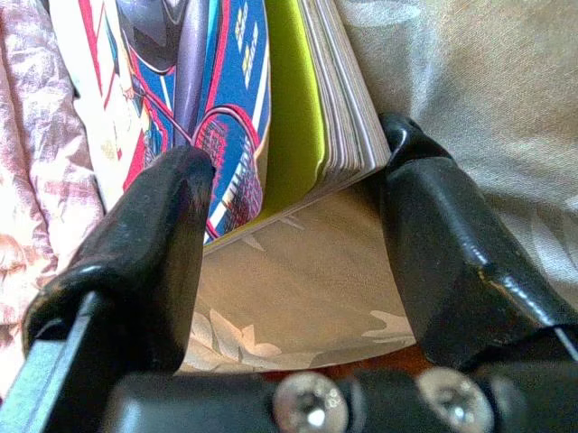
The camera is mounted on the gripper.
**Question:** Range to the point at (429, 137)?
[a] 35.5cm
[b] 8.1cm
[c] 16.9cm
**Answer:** b

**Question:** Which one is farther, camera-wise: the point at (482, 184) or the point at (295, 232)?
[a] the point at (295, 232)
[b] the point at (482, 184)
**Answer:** a

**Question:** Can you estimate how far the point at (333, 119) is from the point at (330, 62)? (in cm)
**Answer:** 1.4cm.

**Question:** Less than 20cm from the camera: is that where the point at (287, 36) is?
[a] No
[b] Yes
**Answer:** b

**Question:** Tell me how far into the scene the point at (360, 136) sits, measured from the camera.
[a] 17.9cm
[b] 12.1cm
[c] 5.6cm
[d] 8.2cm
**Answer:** d

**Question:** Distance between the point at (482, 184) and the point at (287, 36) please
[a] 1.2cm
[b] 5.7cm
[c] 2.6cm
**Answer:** b

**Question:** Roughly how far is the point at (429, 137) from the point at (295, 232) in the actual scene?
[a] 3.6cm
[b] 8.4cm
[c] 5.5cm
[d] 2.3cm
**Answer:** c

